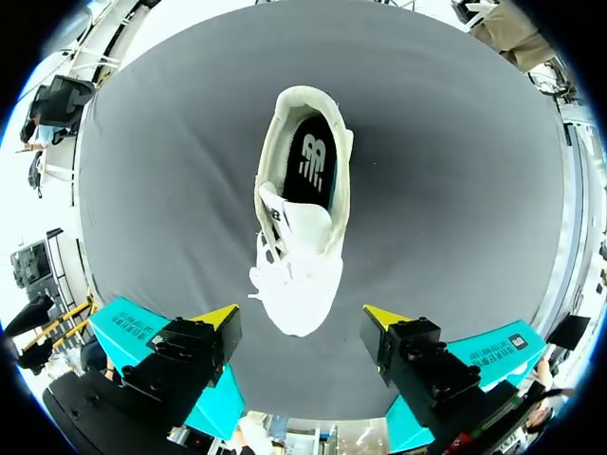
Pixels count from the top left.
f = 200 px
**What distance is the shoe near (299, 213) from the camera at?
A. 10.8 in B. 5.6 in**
B.

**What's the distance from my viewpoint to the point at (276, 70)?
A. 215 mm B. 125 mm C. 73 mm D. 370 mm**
A.

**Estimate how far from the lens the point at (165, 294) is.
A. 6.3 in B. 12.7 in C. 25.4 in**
B.

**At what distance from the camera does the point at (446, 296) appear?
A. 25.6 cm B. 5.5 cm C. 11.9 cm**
A.

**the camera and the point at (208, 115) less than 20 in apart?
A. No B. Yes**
B.

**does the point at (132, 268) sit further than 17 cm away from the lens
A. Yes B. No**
A.

